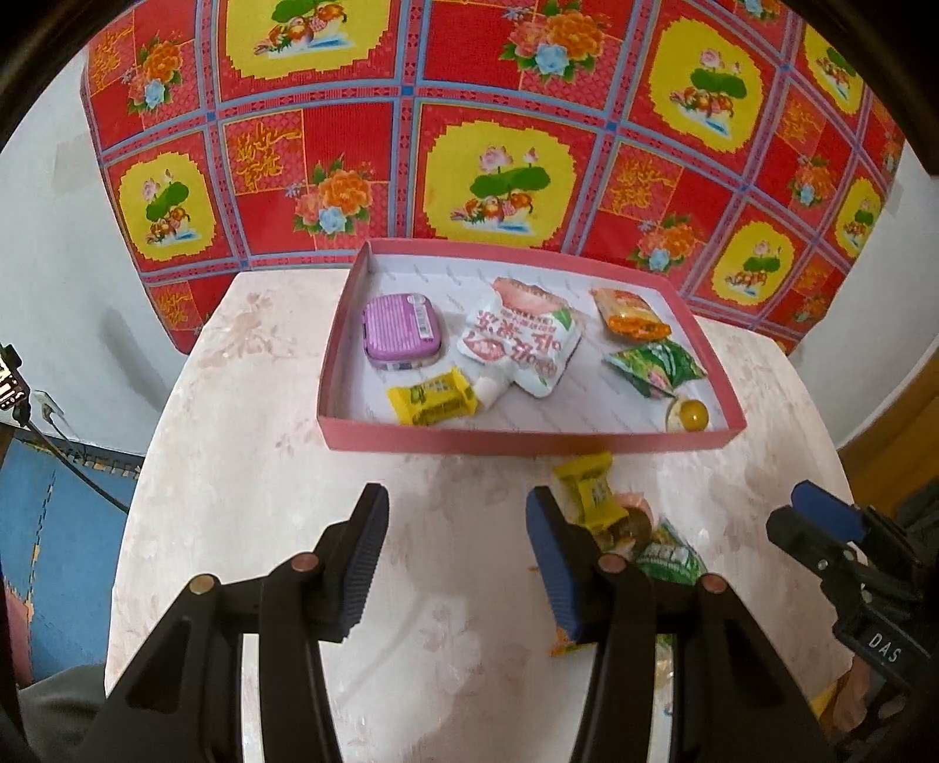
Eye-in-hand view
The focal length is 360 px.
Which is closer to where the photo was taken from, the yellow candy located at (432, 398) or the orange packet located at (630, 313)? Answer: The yellow candy.
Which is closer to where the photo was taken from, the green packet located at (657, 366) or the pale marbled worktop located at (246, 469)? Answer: The pale marbled worktop.
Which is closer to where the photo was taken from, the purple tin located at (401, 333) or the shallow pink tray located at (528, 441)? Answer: The shallow pink tray.
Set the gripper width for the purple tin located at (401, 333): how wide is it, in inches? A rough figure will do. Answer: Approximately 2 inches.
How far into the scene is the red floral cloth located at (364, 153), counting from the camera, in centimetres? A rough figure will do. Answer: Approximately 21 centimetres.
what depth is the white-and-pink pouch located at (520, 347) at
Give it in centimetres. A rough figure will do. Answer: Approximately 21 centimetres.
